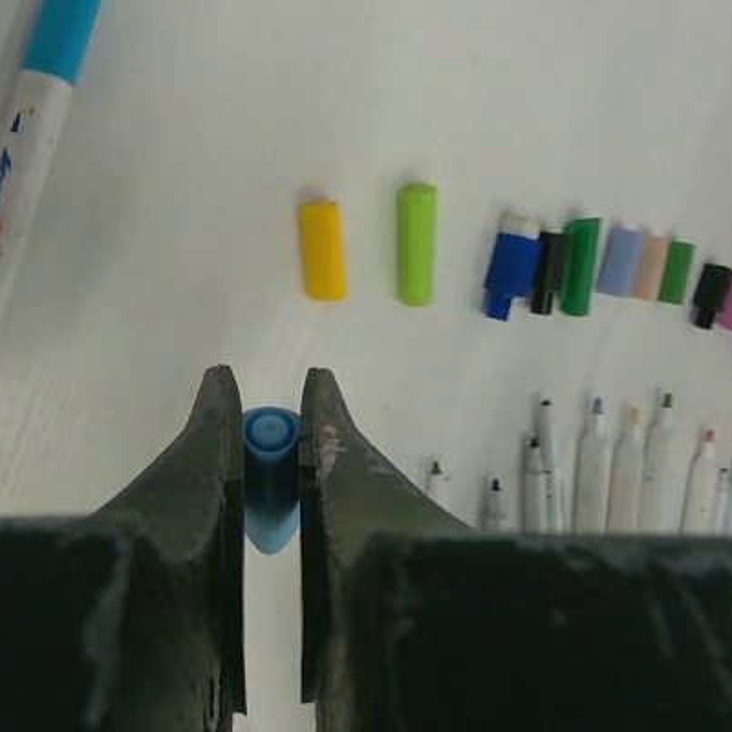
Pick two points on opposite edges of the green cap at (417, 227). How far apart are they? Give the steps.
True size: about 4.1 cm
Opposite edges: (417, 183), (417, 304)
Size in pixels = 304 - 183 = 121 px
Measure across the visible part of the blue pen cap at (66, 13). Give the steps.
True size: about 1.2 cm
Opposite edges: (43, 6), (93, 22)
Size in pixels = sqrt((93 - 43)^2 + (22 - 6)^2) = 52 px
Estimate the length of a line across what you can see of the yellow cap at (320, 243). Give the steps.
True size: about 3.1 cm
Opposite edges: (317, 201), (326, 299)
Size in pixels = sqrt((326 - 317)^2 + (299 - 201)^2) = 98 px
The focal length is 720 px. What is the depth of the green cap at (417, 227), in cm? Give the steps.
Distance from the camera = focal length * true size / size in pixels = 720 * 4.1 / 121 = 24.4 cm
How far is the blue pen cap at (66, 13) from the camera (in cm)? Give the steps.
Distance from the camera = focal length * true size / size in pixels = 720 * 1.2 / 52 = 16.6 cm
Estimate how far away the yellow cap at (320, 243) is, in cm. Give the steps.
Distance from the camera = focal length * true size / size in pixels = 720 * 3.1 / 98 = 22.8 cm
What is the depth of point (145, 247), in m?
0.197
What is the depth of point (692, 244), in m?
0.357
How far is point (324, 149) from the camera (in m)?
0.224
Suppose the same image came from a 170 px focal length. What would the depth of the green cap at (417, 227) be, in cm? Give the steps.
Distance from the camera = focal length * true size / size in pixels = 170 * 4.1 / 121 = 5.8 cm
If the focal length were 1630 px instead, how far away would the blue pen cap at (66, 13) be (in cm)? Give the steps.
Distance from the camera = focal length * true size / size in pixels = 1630 * 1.2 / 52 = 37.6 cm
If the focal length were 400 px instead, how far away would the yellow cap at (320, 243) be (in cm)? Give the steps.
Distance from the camera = focal length * true size / size in pixels = 400 * 3.1 / 98 = 12.7 cm
